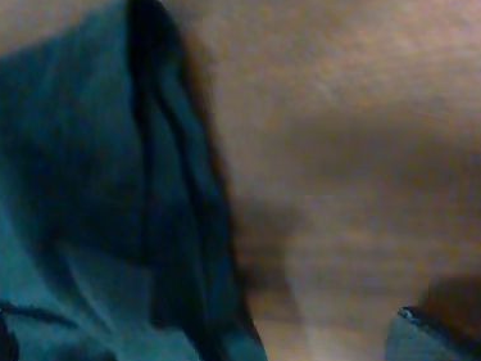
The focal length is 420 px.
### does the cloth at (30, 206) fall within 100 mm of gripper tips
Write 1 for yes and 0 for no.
1

